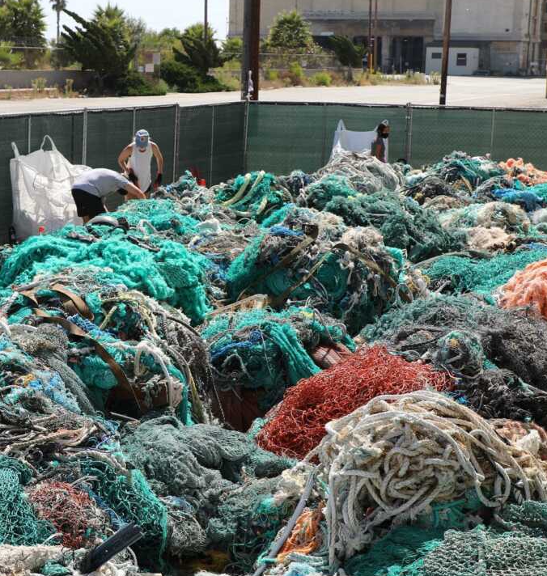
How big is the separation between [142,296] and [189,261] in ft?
3.84

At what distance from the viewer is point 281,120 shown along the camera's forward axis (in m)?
20.9

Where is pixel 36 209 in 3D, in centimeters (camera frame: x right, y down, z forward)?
(-309, -103, 1384)

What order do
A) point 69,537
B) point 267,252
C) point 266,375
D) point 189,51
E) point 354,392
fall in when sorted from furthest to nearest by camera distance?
point 189,51 > point 267,252 > point 266,375 > point 354,392 > point 69,537

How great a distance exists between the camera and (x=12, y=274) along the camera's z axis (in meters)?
8.43

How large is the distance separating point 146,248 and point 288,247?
4.85 feet

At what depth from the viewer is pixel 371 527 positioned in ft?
16.4

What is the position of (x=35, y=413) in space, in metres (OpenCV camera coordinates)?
(-1.26, 0.66, 5.62)

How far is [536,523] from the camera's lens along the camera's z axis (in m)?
5.00

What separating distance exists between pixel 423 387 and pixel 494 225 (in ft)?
22.0

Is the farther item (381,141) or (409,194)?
(381,141)

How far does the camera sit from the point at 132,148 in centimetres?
1480

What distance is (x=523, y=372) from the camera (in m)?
6.74

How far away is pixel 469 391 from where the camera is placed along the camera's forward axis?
6.41 m

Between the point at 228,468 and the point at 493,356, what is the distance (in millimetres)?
1914

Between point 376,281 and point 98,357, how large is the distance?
138 inches

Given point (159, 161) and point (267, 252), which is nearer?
point (267, 252)

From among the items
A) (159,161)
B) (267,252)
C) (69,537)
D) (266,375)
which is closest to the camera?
(69,537)

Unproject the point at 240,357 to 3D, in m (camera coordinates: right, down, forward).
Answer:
(-0.23, 0.49, 7.56)

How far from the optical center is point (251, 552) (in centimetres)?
553

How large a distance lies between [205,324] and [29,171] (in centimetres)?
631

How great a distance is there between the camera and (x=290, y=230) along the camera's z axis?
32.5 ft

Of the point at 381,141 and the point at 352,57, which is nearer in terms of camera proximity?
the point at 381,141
